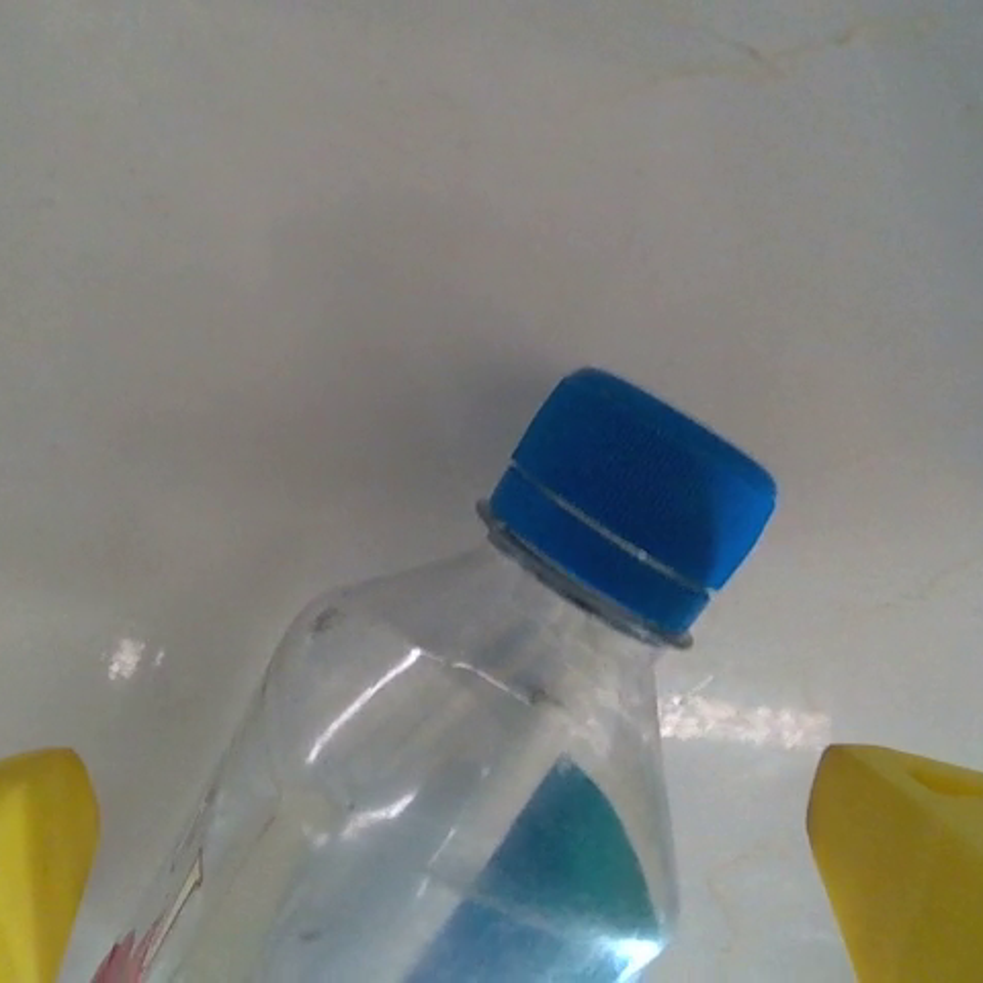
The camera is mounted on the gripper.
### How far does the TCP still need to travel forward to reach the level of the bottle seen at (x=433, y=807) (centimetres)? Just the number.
0.8

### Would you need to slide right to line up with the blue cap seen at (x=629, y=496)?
yes

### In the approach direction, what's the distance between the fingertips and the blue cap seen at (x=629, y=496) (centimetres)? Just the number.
2.0

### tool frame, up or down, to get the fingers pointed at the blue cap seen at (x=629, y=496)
up

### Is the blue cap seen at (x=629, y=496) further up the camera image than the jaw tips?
yes

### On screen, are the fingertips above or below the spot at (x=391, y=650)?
below

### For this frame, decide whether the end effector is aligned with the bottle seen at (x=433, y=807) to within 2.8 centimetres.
yes

